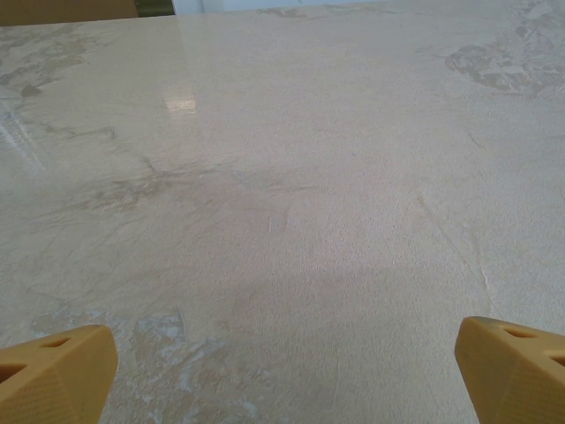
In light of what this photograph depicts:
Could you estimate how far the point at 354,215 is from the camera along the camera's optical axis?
0.201 metres

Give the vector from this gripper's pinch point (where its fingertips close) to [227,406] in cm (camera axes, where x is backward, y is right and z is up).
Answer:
(-4.7, -2.2, -4.7)

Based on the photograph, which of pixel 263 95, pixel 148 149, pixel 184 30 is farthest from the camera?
pixel 184 30

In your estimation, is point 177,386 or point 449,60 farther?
point 449,60

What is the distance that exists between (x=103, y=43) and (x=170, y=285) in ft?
0.945

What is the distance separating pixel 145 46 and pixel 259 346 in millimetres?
310

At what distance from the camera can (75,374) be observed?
78 mm

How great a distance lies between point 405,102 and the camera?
0.270m

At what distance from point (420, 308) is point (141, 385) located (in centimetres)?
13.2

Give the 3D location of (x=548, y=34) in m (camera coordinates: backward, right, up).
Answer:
(-0.334, 0.264, 0.171)

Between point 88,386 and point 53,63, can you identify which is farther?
point 53,63

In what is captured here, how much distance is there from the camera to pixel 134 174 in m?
0.225

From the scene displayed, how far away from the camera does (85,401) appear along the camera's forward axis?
8.2 cm

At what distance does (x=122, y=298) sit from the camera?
0.562ft

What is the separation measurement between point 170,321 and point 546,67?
1.192ft

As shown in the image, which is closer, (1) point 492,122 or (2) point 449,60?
(1) point 492,122

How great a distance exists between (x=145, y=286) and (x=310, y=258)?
8.7cm

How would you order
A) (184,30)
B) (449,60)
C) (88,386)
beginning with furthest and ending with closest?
(184,30), (449,60), (88,386)

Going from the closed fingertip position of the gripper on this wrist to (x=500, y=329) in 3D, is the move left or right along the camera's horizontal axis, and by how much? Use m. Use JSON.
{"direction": "right", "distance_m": 0.052}

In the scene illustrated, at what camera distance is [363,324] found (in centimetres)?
16.1

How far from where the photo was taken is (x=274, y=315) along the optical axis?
165mm

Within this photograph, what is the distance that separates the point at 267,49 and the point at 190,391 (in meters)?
0.294

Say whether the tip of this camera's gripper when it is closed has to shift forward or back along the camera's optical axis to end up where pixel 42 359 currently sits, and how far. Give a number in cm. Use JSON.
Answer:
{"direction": "back", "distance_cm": 2.3}

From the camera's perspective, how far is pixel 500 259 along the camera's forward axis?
18.2 centimetres

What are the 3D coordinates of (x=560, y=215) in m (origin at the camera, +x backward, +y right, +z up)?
(-0.199, 0.164, -0.004)

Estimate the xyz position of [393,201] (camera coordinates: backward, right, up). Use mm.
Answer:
(-207, 69, 5)

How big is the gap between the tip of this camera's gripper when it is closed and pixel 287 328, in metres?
0.071
